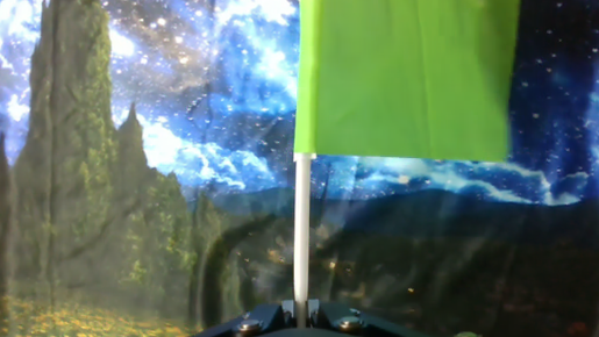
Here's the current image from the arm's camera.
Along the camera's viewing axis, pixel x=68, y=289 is 773 mm out.
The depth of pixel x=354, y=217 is 671 mm.
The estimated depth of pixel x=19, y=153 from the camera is 744 mm.
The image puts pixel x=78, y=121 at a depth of 719 mm.
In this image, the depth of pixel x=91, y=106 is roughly 711 mm.
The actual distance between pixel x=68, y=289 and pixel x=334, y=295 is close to 389 mm.
